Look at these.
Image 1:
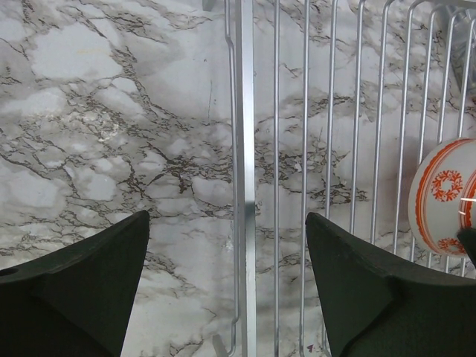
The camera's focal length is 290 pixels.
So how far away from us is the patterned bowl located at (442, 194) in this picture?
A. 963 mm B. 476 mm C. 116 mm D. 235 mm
D
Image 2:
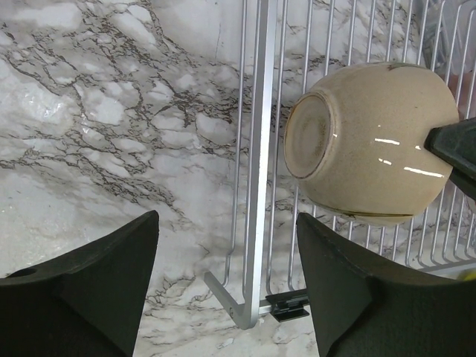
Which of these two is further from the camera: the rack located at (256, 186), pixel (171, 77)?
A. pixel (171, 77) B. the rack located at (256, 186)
A
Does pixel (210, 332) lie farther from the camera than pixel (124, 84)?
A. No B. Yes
B
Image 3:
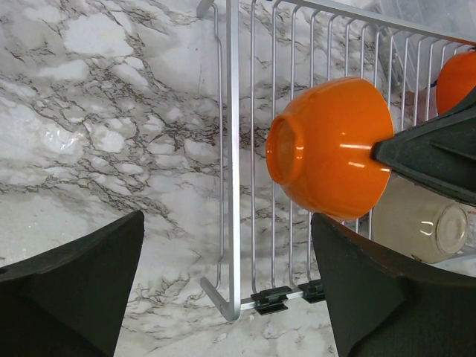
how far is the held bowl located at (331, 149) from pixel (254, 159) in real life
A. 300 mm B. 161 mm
B
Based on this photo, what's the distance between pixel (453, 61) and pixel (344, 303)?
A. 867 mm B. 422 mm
B
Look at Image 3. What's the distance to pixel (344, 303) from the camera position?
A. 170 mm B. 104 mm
B
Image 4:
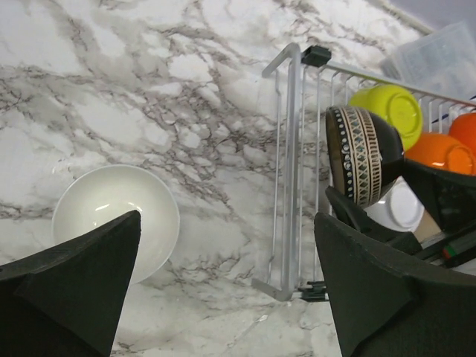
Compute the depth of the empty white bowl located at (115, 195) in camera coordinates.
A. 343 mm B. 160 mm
A
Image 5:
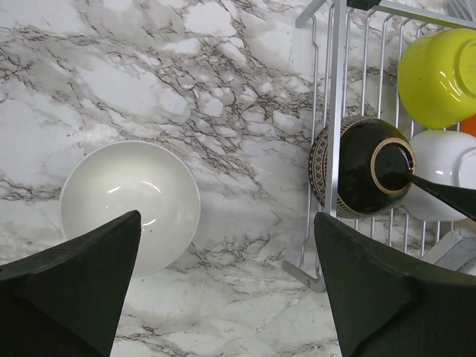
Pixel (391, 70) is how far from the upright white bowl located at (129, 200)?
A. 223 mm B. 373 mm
B
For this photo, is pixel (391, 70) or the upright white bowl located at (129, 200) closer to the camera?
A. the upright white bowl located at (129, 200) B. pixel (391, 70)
A
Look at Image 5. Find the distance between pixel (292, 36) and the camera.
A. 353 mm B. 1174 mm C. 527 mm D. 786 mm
A
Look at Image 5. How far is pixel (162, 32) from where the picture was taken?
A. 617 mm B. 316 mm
B
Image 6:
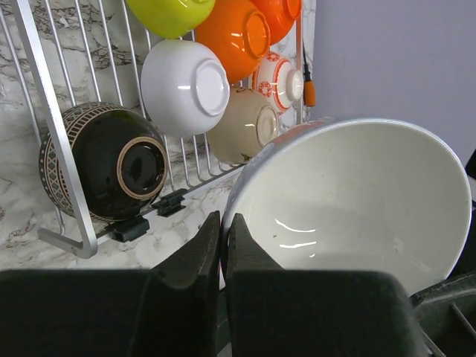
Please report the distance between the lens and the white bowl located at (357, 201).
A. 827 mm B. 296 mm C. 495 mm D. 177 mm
D
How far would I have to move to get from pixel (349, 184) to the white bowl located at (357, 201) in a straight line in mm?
12 mm
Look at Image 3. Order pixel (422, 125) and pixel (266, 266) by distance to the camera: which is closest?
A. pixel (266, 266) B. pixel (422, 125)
B
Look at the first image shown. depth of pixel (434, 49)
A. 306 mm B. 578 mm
A
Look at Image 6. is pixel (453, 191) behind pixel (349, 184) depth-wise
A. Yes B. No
B
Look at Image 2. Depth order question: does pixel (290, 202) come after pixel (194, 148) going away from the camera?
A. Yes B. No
A
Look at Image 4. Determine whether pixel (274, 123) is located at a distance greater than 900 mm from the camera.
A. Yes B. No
B
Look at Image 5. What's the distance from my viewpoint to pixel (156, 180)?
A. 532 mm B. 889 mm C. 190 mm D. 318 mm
D
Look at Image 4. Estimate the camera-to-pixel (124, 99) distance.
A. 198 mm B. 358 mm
B
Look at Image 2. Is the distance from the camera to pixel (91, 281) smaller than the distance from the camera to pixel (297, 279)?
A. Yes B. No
A
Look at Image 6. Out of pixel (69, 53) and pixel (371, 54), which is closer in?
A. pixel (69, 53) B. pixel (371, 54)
A
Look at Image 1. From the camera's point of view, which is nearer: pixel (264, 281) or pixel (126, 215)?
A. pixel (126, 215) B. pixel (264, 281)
A
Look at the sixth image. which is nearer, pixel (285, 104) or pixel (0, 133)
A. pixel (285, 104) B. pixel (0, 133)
B
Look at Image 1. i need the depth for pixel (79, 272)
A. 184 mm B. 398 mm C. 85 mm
C
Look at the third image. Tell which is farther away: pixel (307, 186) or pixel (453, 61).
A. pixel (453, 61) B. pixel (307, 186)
A
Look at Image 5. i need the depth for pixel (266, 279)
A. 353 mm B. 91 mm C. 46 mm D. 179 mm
A
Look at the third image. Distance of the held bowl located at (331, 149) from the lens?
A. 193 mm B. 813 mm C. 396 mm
A
